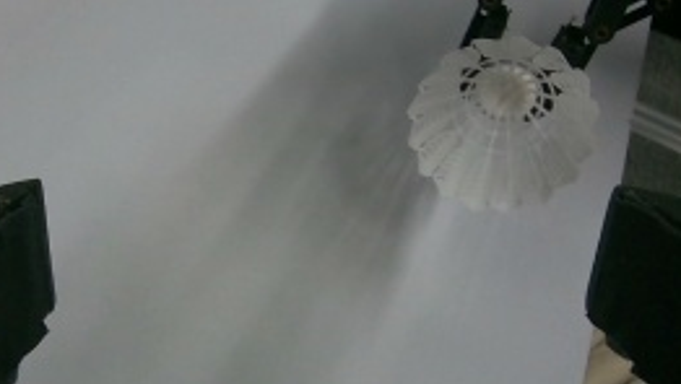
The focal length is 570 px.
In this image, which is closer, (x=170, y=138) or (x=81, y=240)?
(x=81, y=240)

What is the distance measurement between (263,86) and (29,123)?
13.1 cm

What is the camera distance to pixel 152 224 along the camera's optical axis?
0.265 m

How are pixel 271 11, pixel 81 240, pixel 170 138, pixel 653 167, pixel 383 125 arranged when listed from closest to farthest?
pixel 81 240 < pixel 170 138 < pixel 383 125 < pixel 271 11 < pixel 653 167

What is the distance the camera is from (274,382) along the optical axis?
23.8cm

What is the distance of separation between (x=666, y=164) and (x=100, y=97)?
4.622ft

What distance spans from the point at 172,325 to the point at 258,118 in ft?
0.420

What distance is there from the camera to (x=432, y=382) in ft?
0.838

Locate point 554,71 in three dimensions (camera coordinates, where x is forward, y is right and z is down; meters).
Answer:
(0.226, 0.081, -0.046)

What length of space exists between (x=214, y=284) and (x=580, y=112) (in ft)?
0.551

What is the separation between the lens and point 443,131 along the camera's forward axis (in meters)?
0.236

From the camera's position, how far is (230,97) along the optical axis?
320 mm

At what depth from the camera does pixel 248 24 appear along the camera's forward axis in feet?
1.168

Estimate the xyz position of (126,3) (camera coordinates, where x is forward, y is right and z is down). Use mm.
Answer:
(343, -136, -120)

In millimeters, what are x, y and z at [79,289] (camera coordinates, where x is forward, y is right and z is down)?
(240, -117, 44)

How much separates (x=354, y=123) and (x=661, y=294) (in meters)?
0.255

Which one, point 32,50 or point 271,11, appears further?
point 271,11

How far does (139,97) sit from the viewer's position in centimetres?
30.5

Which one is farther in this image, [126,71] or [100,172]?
[126,71]

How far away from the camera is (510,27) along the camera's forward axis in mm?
410

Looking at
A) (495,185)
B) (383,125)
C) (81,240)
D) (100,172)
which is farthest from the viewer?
(383,125)

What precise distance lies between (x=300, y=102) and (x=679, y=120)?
1.438 m

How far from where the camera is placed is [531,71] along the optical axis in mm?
228
